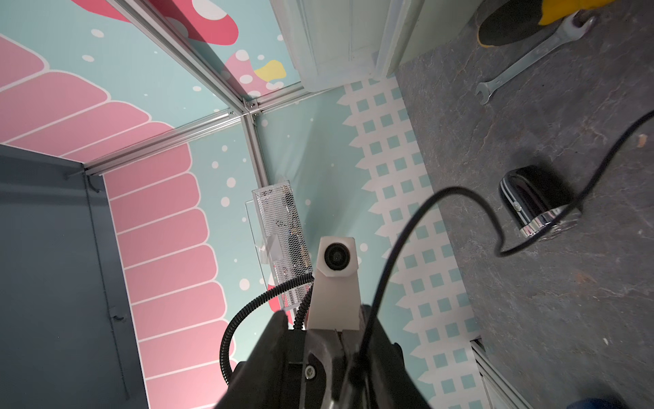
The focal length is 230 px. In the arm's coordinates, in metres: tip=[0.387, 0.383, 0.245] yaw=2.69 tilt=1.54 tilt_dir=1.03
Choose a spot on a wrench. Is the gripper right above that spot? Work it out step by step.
Wrench: pixel (569, 33)
Spot straight below the gripper: right of the picture
Gap right in the picture ≈ -0.067 m
Gap up in the picture ≈ -0.138 m
Picture right, in the arm's axes = (cos(yaw), sin(yaw)) = (cos(2.69), sin(2.69)) = (-0.900, 0.436)
Picture up, in the arm's axes = (-sin(yaw), cos(yaw)) = (-0.436, -0.900)
Move = gap right × picture right + gap up × picture up = -0.067 × (-0.900, 0.436) + (-0.138) × (-0.436, -0.900) = (0.120, 0.095) m
Target = tip + move = (0.387, 0.383) + (0.120, 0.095) = (0.507, 0.478) m
Length of the move = √(0.120² + 0.095²) = 0.153 m
Lined up (within 0.02 m)? 0.153 ≥ 0.02, so no
